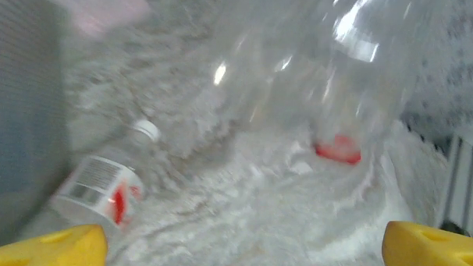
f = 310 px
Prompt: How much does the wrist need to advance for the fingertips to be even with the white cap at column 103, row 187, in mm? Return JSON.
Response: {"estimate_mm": 149}

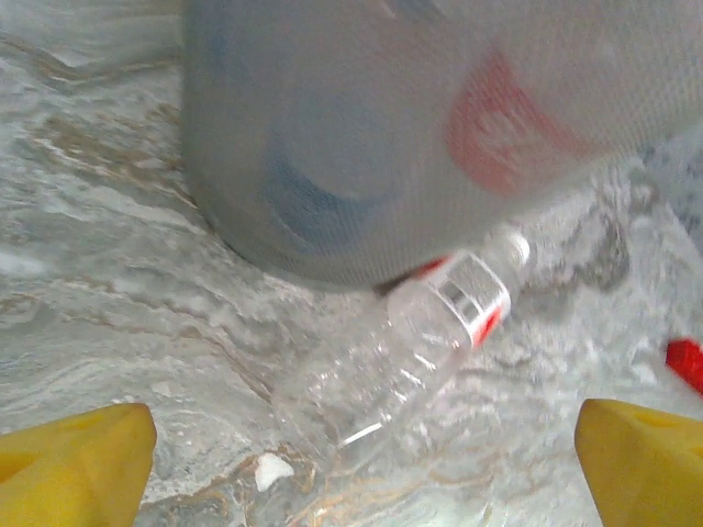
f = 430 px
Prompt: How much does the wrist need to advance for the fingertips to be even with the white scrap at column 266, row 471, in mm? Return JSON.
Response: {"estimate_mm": 97}

